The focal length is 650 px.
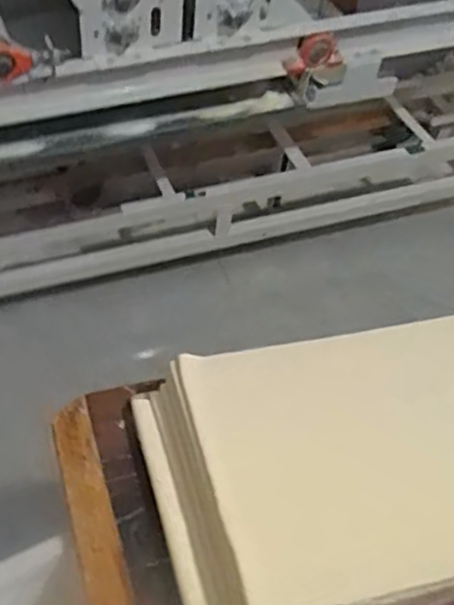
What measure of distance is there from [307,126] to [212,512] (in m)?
1.657

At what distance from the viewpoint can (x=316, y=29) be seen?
1.492 meters

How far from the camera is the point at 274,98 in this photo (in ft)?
5.084

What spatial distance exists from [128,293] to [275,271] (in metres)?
0.453

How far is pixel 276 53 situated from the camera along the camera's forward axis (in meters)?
1.478

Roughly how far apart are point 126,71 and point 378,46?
55.9 cm

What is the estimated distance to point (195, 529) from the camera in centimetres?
55.4

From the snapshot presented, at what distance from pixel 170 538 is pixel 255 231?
53.77 inches

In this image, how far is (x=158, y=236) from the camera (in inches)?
73.93

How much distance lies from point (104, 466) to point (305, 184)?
136.4 centimetres

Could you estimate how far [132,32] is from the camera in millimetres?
1307

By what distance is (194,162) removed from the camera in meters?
1.924

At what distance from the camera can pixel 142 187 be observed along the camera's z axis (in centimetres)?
178.5

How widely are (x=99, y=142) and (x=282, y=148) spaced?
1.919 feet

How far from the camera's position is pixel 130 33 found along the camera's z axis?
1308 millimetres

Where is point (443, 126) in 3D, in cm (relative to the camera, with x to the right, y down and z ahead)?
(64.9, -51.3, 222.9)

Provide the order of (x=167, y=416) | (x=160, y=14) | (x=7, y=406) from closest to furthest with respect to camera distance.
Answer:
1. (x=167, y=416)
2. (x=160, y=14)
3. (x=7, y=406)

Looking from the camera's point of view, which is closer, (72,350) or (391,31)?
(391,31)

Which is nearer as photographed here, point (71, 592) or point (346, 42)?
point (71, 592)

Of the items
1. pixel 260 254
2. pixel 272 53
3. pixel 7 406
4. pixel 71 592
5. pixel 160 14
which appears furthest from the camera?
pixel 260 254

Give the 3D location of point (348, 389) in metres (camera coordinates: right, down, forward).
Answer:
(0.205, 0.156, 1.137)

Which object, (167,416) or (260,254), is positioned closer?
(167,416)

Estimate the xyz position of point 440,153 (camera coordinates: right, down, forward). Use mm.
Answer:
(609, -408, 2098)
